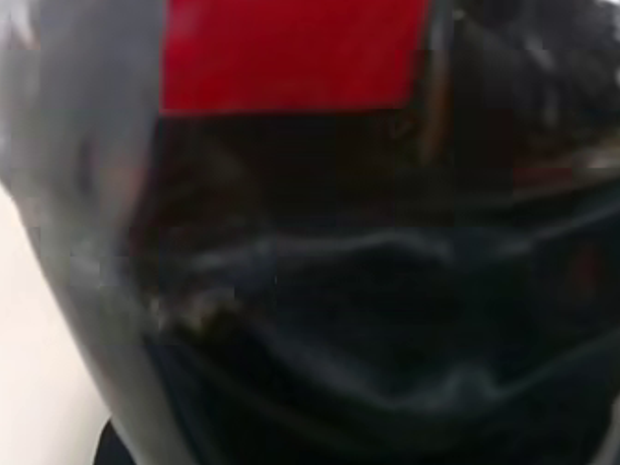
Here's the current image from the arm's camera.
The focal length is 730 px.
Estimate depth: the point at (15, 360). Give it in inches. ~6.3 inches
Estimate depth: the point at (21, 414). Give it in inches. ~5.9 inches
Estimate depth: the point at (35, 364). Give it in inches. ~6.2 inches
Estimate depth: the point at (67, 438). Give it in inches. ~5.8 inches
